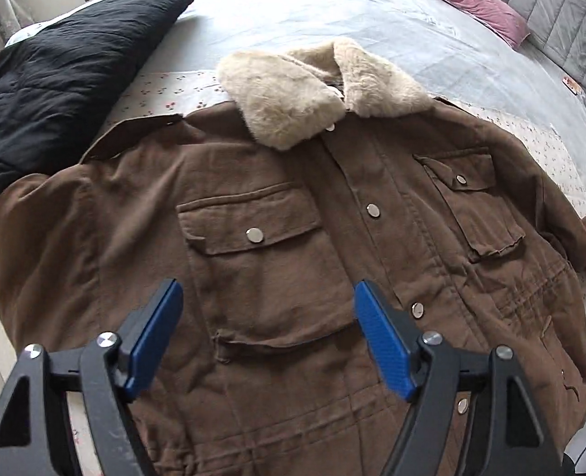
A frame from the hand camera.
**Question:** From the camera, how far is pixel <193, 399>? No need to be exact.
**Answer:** 17 centimeters.

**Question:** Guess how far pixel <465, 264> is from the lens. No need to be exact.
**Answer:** 22 centimeters.

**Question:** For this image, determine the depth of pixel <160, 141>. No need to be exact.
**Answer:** 24 centimeters.

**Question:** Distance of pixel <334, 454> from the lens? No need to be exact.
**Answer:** 16 centimeters.

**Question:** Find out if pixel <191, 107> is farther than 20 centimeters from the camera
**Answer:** Yes.

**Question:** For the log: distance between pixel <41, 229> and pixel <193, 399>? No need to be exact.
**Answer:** 18 centimeters.

